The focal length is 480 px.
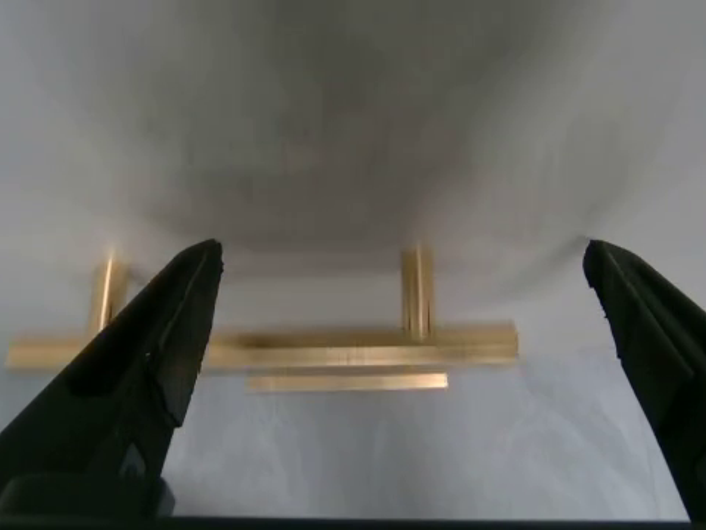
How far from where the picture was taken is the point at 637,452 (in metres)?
0.511

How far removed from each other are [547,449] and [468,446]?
0.285 ft

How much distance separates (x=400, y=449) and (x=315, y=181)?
0.480m

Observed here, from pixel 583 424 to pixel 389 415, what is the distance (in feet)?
0.709

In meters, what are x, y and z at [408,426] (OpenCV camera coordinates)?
(0.063, 0.181, 0.540)

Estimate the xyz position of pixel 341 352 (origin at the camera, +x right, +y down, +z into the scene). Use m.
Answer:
(-0.003, 0.028, 0.154)

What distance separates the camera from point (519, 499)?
0.505 m

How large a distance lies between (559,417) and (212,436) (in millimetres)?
392

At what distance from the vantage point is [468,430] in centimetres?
53.2

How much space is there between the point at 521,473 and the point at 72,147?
54.0 centimetres

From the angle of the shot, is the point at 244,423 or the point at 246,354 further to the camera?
the point at 244,423

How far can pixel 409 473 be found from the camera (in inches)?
20.61

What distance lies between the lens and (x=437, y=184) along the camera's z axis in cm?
11.4

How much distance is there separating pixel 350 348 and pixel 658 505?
525mm

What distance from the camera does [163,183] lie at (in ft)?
0.377

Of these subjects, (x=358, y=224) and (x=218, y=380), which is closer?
(x=358, y=224)

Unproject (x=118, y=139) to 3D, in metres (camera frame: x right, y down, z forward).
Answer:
(-0.047, -0.025, 0.099)

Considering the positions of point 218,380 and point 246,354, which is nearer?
point 246,354

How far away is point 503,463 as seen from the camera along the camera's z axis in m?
0.519

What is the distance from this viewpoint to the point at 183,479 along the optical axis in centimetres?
54.2

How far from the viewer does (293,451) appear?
1.780ft
